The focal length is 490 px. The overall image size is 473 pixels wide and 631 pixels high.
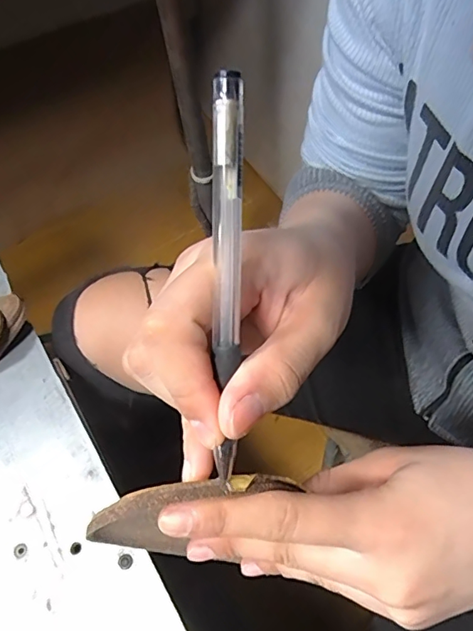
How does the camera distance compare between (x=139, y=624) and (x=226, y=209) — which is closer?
(x=226, y=209)

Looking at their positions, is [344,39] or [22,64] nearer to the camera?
[344,39]

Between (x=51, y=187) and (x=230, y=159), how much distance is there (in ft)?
4.043

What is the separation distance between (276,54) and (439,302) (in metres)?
0.677

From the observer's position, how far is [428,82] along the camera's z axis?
0.826 feet

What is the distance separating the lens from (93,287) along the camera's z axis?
0.464 meters

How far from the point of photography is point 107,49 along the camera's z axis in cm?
107.7

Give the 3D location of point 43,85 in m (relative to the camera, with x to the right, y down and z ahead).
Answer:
(-0.424, -0.506, 1.079)

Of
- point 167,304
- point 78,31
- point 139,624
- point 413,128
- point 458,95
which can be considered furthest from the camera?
point 78,31

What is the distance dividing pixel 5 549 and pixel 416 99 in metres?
0.427

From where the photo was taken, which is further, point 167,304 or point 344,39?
point 344,39

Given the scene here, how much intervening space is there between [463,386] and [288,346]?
0.866 ft

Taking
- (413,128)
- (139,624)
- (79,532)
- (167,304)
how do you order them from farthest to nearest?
(79,532), (139,624), (413,128), (167,304)

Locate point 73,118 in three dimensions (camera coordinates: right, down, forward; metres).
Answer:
(-0.391, -0.473, 1.179)

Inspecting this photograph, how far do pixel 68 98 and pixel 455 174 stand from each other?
43.36 inches

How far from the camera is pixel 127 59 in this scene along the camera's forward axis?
112.7cm

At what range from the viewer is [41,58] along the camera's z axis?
3.348ft

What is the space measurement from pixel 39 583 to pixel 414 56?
0.431 metres

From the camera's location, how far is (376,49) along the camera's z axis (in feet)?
0.899

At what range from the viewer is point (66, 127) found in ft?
3.882

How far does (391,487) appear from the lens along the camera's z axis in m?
0.196

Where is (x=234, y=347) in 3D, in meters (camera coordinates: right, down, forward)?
(-0.001, 0.010, 0.162)

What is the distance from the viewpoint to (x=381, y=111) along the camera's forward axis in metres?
0.306
